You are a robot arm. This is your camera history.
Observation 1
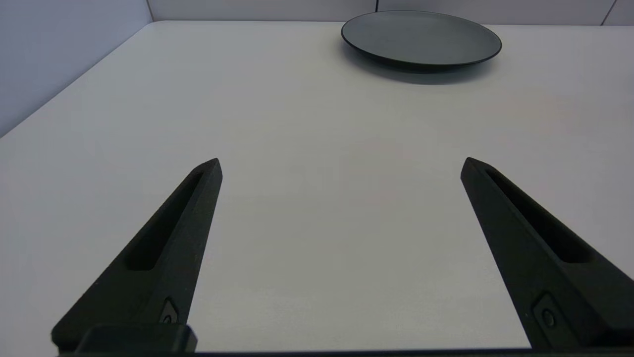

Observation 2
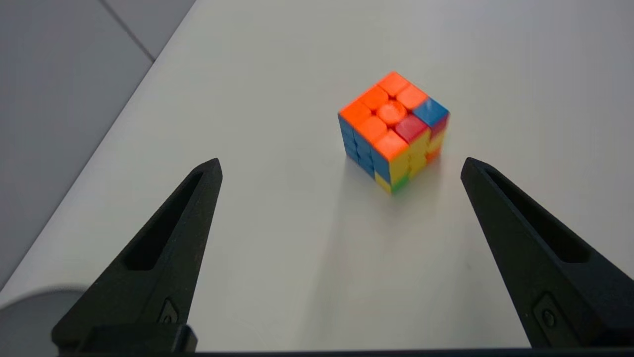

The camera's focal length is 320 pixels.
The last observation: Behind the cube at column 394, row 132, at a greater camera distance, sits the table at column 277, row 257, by 0.040 m.
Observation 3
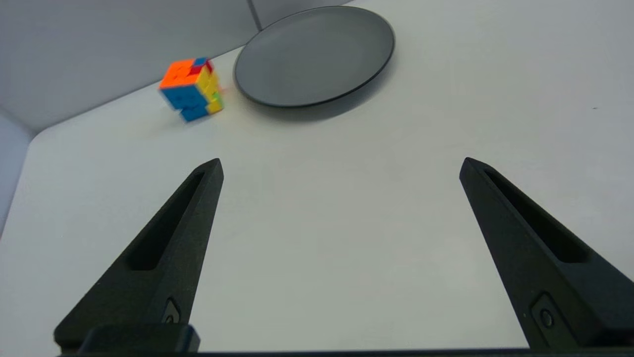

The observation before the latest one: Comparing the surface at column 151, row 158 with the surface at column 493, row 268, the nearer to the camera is the surface at column 493, row 268.
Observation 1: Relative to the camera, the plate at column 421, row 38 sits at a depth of 0.493 m.
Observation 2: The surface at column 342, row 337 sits 0.219 m from the camera.
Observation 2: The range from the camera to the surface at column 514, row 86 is 0.274 m.
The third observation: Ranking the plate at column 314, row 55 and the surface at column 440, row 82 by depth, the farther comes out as the plate at column 314, row 55.
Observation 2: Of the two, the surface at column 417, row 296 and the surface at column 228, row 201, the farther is the surface at column 228, row 201.
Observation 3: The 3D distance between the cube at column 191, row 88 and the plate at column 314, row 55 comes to 0.175 m.
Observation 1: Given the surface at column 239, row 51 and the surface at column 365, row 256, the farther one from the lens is the surface at column 239, row 51.
